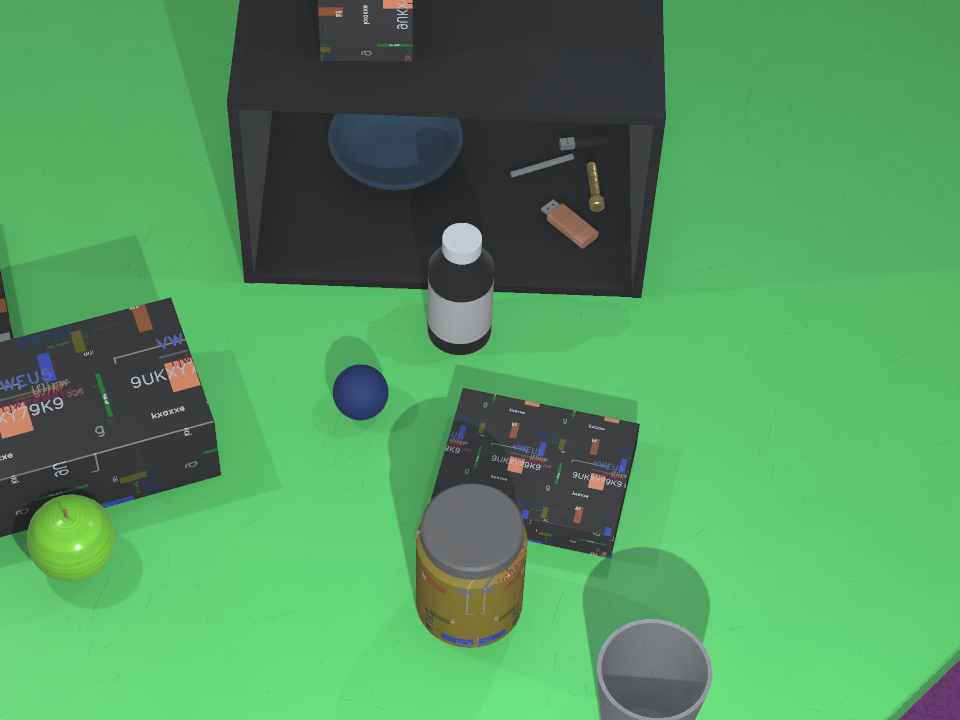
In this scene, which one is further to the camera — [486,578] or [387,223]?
[387,223]

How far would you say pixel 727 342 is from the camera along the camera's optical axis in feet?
5.86

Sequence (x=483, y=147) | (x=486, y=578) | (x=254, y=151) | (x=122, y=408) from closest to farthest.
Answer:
1. (x=486, y=578)
2. (x=122, y=408)
3. (x=254, y=151)
4. (x=483, y=147)

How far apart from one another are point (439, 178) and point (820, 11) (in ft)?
1.30

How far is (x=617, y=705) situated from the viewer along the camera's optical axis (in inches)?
58.19

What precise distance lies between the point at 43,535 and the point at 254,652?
17.2 centimetres

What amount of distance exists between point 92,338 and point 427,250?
0.29 meters

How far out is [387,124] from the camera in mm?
1893

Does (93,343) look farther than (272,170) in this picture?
No

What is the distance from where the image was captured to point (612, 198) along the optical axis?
6.094ft

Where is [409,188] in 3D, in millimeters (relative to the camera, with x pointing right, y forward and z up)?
(-57, 1833, 140)

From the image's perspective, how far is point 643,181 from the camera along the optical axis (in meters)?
1.72

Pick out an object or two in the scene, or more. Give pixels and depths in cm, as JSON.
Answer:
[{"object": "jar", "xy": [470, 565], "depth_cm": 153.2}]

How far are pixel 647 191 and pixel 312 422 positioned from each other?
31.1 cm

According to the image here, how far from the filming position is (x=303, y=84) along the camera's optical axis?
64.76 inches

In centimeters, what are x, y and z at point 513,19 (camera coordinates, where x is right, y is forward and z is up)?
(2.5, 168.9, 25.5)

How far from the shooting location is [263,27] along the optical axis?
167.7 centimetres

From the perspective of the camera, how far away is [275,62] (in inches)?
65.23
